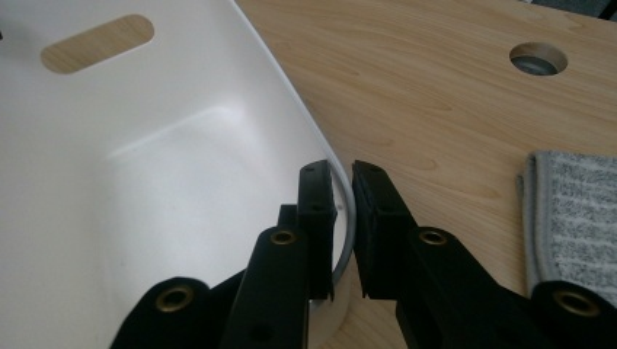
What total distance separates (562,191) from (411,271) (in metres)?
0.197

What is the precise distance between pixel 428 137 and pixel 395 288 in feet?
0.734

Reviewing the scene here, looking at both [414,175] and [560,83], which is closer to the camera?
[414,175]

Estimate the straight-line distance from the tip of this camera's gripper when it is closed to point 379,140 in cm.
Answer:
18.2

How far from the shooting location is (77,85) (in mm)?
247

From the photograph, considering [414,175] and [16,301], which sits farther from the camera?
[414,175]

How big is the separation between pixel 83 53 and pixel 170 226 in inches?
12.92

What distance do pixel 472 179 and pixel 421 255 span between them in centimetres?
21.5

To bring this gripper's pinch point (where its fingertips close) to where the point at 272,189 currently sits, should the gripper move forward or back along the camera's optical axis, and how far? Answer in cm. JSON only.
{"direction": "forward", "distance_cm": 13.2}

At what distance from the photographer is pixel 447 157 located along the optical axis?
0.264 metres

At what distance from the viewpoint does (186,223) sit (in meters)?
0.250

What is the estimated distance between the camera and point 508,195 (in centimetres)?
24.0

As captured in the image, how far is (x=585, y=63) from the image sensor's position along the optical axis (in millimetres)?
297

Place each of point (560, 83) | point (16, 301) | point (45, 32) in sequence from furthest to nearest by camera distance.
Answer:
point (560, 83)
point (45, 32)
point (16, 301)

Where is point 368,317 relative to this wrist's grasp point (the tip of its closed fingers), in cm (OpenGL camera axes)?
(3.1, -8.8, -9.4)

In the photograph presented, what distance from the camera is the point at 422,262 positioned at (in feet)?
0.206

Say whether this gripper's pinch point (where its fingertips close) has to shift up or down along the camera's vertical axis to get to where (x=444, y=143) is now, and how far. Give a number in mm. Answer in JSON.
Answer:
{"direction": "up", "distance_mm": 33}

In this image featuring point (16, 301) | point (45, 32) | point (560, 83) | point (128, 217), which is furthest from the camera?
point (560, 83)

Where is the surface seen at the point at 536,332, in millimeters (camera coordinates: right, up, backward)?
(34, -23, -46)

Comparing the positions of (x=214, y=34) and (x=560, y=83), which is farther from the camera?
(x=560, y=83)

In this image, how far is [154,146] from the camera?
29.4cm

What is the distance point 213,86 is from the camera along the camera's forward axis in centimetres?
27.8

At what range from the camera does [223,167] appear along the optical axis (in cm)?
27.1

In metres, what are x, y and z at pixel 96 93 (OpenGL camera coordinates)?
(-0.173, 0.066, -0.258)

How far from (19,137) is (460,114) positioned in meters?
0.349

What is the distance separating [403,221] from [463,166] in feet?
0.691

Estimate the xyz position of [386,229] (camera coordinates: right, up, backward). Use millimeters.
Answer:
(19, -13, -76)
